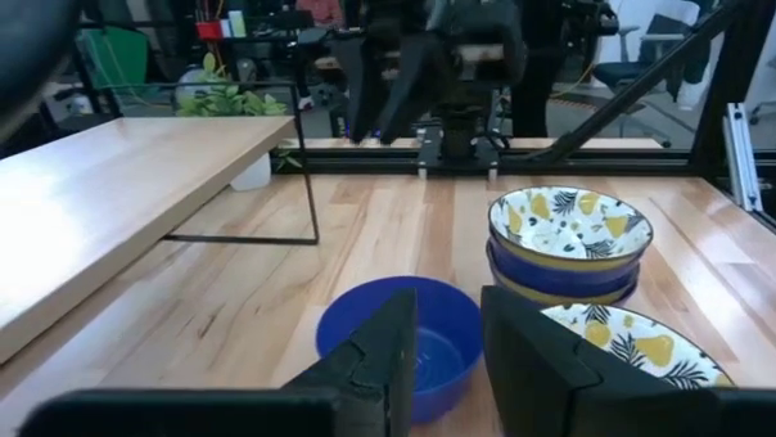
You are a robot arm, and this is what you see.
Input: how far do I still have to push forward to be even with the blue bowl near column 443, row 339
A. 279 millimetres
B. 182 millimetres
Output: B.
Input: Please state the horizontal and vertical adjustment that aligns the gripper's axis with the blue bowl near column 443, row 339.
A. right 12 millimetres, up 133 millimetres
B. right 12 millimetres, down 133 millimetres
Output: B.
